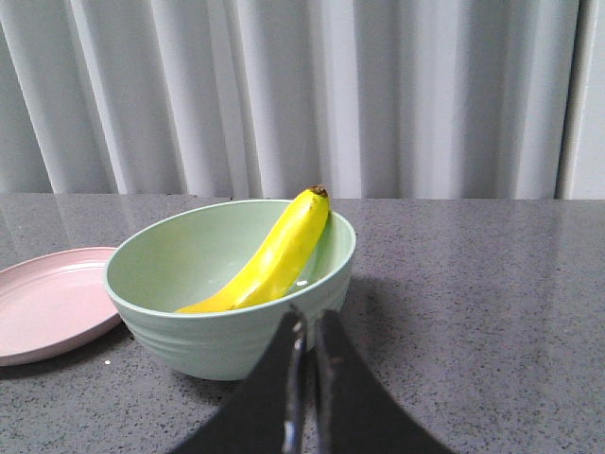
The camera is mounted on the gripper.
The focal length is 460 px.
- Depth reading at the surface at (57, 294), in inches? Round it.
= 20
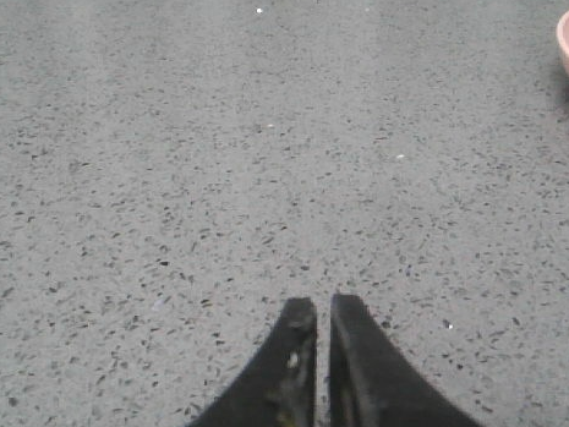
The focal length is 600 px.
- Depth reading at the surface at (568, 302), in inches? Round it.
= 7
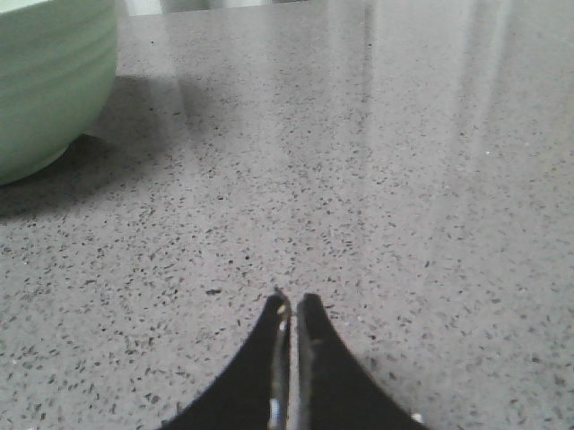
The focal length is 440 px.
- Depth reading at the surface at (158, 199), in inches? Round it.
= 9
